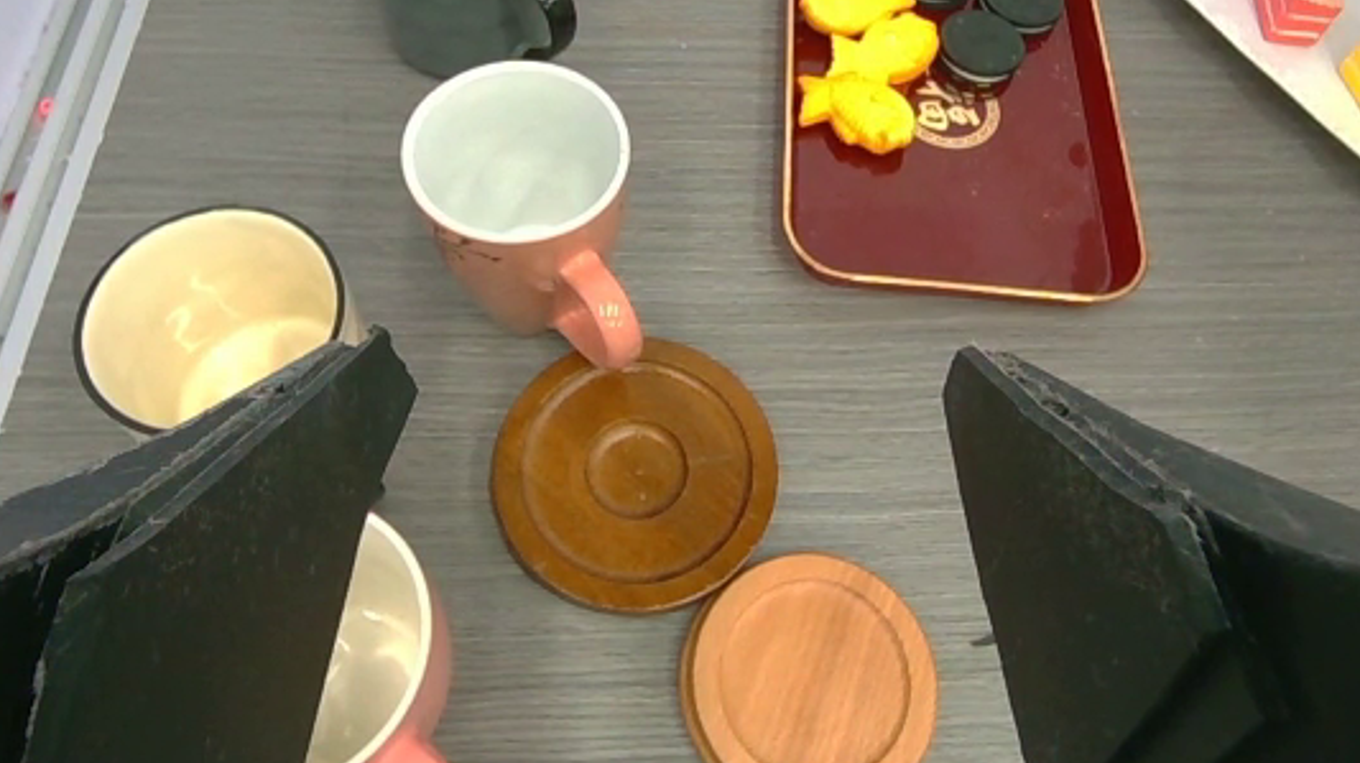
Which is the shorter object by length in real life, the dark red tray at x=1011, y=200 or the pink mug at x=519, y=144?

the pink mug

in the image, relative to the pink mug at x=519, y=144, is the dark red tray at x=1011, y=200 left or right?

right

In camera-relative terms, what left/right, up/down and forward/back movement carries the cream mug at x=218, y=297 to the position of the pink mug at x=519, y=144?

right: 11.1 cm; up: 6.1 cm; forward: 2.7 cm

